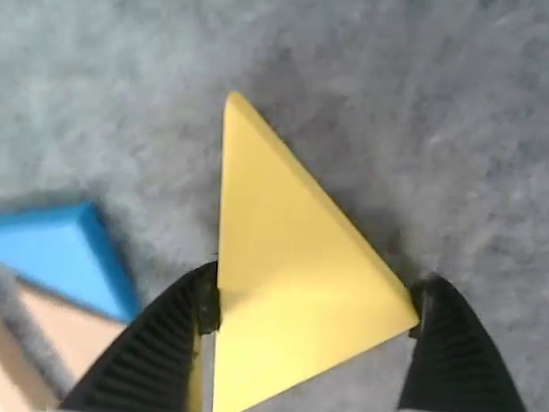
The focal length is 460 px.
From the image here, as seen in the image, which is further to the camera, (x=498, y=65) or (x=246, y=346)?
(x=246, y=346)

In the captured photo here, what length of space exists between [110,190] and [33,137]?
2.0cm

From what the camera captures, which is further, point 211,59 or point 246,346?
point 246,346

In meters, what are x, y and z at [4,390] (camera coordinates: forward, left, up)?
(0.141, 0.081, -0.055)

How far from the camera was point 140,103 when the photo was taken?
3.96 inches

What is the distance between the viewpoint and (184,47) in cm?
9.4

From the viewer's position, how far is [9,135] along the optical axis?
0.107m

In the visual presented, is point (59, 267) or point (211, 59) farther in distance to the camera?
point (59, 267)

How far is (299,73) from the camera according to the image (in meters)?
0.094

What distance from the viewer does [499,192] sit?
10.4 cm

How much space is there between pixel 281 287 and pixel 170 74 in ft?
0.178

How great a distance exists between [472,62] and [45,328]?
0.409ft

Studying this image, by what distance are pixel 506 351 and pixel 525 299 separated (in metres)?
0.020

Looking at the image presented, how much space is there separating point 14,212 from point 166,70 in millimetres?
56

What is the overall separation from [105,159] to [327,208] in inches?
2.07

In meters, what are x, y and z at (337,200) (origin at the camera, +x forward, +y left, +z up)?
(0.108, -0.015, 0.001)

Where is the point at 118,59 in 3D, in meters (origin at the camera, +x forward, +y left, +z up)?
(0.096, 0.032, 0.030)

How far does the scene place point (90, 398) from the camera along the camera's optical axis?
8.0cm

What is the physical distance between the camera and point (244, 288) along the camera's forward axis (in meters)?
0.112

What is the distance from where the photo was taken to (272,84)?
3.77 inches

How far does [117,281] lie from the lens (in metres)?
0.120
